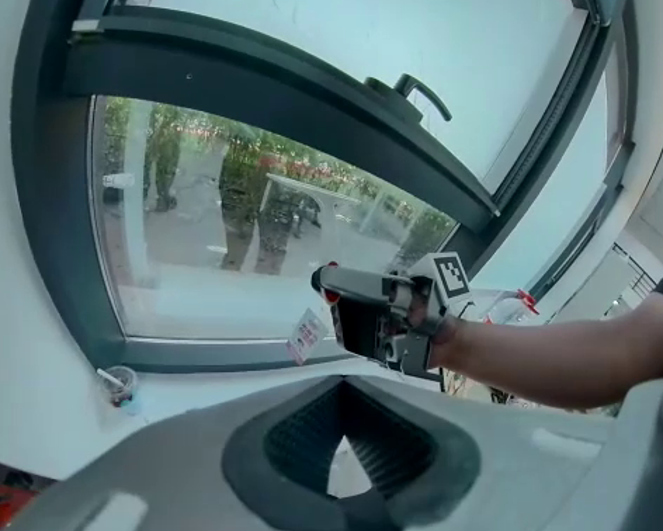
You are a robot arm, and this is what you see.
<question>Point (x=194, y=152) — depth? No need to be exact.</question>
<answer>0.29 m, roughly.</answer>
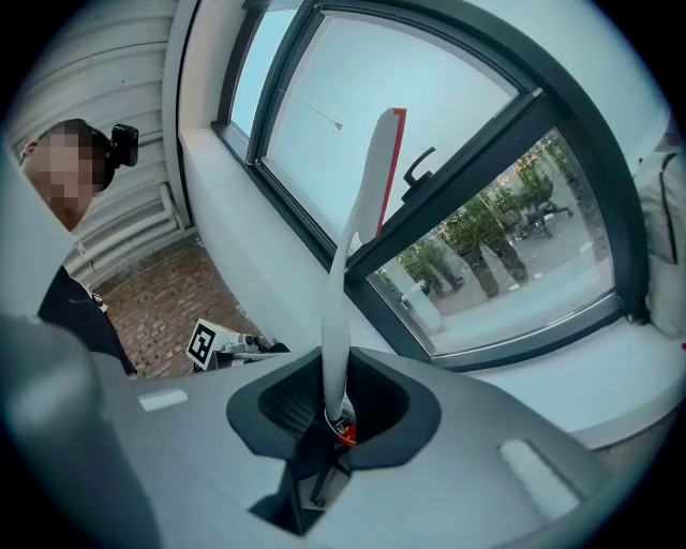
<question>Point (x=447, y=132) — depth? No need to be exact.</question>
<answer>0.31 m, roughly.</answer>
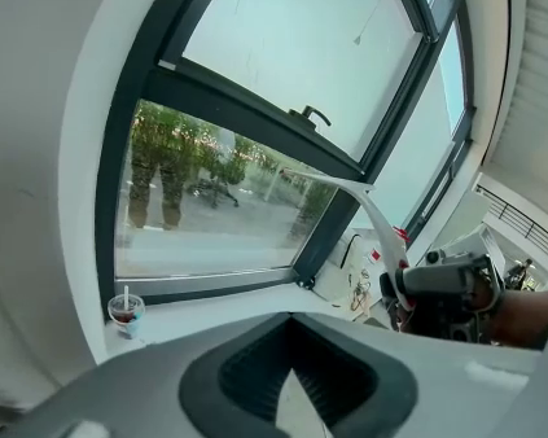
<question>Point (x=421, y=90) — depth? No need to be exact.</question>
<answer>0.68 m, roughly.</answer>
